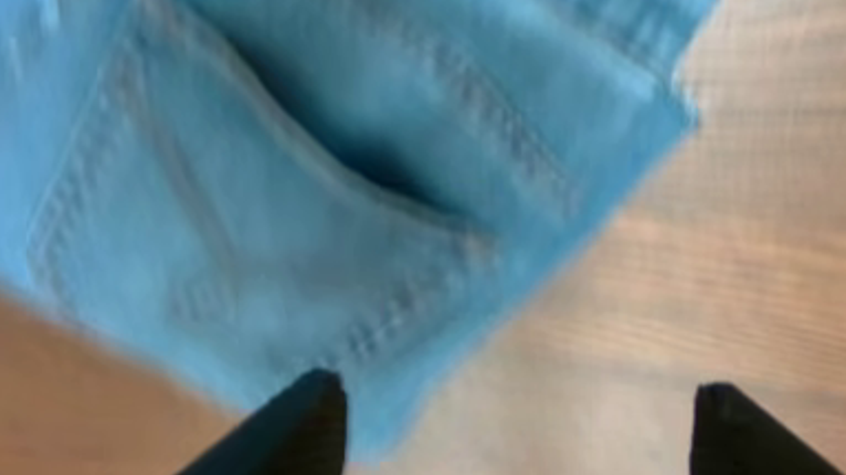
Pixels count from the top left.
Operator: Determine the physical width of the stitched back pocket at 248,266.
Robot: 5.2 inches.
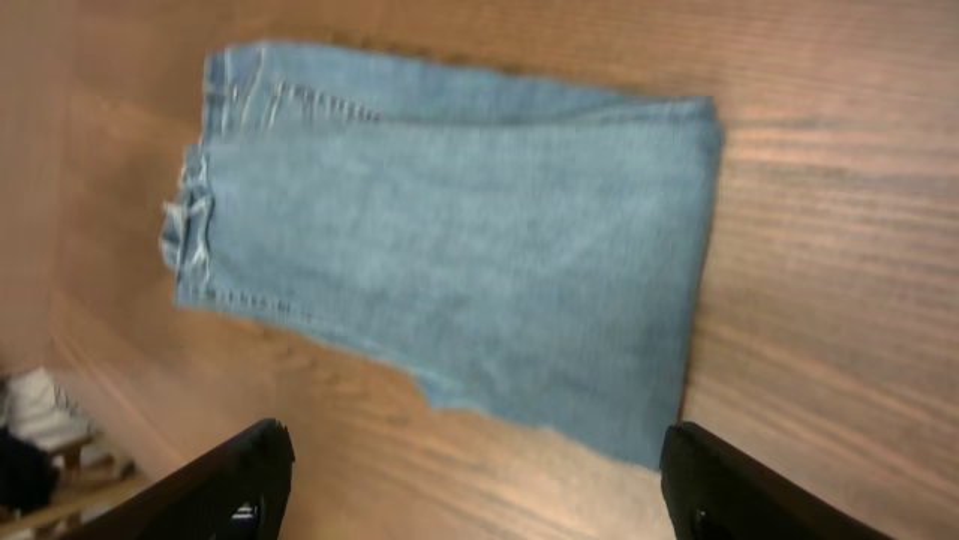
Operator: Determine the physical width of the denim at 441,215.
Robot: 9.3 inches.
